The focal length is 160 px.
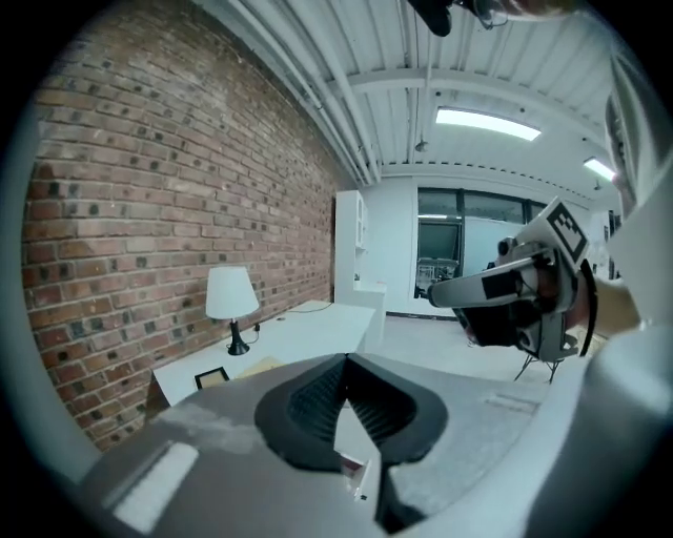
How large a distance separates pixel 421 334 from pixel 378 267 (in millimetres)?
1331

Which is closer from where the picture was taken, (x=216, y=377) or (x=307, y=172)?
(x=216, y=377)

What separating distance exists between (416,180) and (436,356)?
282.6cm

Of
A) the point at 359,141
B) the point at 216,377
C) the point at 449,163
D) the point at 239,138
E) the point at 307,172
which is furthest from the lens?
the point at 449,163

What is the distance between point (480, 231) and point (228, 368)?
384.6 centimetres

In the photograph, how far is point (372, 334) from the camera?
1769 millimetres

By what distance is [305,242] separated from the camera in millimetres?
1355

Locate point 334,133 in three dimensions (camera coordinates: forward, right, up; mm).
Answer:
(1379, -51, 1492)

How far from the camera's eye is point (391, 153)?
2177mm

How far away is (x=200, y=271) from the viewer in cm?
55.8

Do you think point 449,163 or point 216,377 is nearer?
point 216,377

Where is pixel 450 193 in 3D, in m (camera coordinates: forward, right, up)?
(2.564, 2.189, 1.560)

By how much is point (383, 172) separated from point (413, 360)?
117.37 inches

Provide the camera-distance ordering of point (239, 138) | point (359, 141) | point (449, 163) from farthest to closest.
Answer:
point (449, 163) → point (359, 141) → point (239, 138)

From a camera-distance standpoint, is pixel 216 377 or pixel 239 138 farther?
pixel 239 138

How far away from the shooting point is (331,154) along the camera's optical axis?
66.19 inches

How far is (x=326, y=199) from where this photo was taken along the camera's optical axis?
65.46 inches

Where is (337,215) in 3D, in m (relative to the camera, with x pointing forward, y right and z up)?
(1.755, -0.030, 0.652)

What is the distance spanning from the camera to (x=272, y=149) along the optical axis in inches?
33.50

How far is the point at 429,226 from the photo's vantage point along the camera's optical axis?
107.48 inches

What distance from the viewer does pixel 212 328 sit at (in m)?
0.612

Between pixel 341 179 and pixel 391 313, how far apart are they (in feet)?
7.944

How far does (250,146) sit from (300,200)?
572 mm
